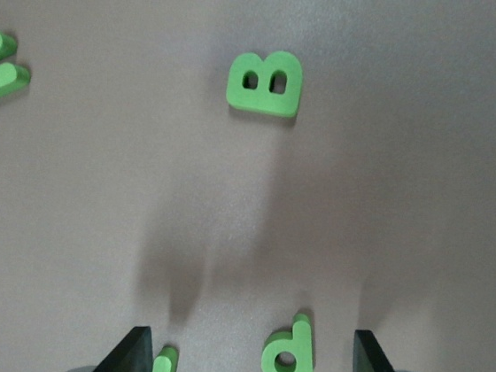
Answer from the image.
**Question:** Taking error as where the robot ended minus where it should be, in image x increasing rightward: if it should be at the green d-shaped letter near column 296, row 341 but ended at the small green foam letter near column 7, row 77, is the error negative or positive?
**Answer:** negative

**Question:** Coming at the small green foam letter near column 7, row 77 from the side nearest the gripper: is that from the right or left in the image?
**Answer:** right

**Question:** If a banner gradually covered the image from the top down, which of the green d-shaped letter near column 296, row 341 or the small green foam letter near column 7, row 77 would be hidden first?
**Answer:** the small green foam letter

